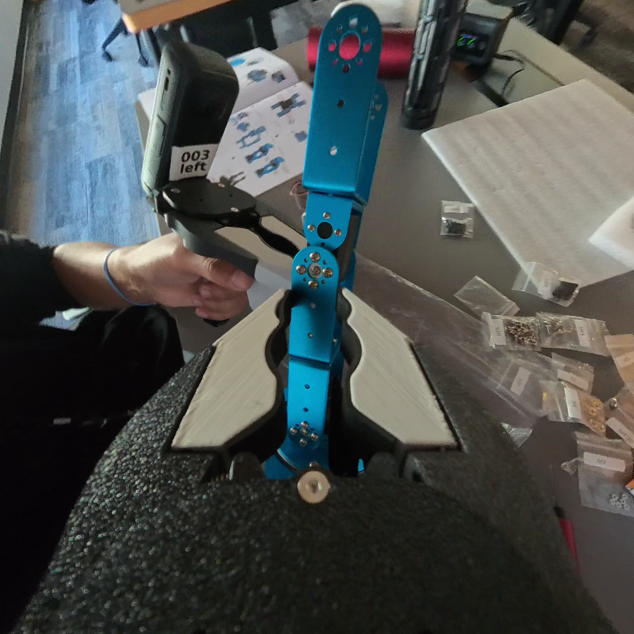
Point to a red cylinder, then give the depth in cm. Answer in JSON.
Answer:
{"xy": [394, 51], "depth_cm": 44.7}

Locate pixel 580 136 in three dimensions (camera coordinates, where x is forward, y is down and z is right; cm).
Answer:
(38.6, -26.2, 38.1)

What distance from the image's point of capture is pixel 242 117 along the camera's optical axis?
1.586 feet

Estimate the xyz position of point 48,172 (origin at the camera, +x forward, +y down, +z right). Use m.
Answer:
(1.744, -0.947, -1.762)

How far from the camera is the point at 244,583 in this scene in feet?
0.132

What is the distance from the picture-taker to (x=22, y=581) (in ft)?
0.797

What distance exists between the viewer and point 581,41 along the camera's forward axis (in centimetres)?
161.2

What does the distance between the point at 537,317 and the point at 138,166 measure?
2.161m

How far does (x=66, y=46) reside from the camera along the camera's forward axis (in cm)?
241.5

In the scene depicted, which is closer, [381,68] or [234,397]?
[234,397]

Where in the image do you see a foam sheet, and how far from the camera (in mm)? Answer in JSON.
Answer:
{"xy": [531, 171], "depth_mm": 372}

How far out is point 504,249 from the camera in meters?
0.335

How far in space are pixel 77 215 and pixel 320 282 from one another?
207.7cm

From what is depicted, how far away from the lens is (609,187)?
1.141 ft

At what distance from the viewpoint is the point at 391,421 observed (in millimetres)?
68

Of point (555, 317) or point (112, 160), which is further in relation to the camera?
point (112, 160)

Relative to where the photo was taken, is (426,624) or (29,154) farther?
(29,154)

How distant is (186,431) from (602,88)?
0.717 m

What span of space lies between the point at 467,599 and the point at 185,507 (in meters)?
0.047
